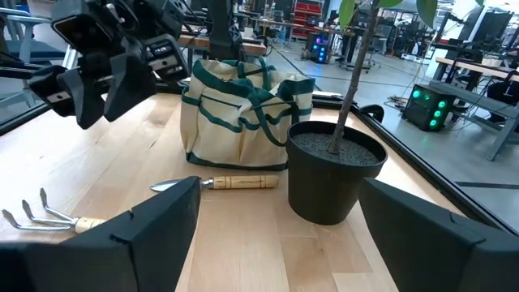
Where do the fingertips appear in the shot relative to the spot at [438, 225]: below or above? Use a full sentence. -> In the shot, the fingertips are above the spot at [438, 225].
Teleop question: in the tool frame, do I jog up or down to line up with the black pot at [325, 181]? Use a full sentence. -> In the gripper's own frame, pointing straight at the black pot at [325, 181] requires the gripper to move down.
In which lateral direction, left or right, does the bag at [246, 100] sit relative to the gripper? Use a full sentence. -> The bag at [246, 100] lies to the gripper's left.
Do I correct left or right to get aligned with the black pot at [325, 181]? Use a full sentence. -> For alignment with the black pot at [325, 181], the direction of travel is right.
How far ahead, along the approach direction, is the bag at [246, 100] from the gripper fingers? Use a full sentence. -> Projected onto the approach axis, the distance from the fingertips to the bag at [246, 100] comes to 23.5cm.
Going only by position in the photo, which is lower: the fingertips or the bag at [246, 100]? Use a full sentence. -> The fingertips are lower in the photo.
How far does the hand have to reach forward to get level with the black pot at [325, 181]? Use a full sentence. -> Moving straight along its axis, the tool tip reaches the level of the black pot at [325, 181] after 15.8cm.
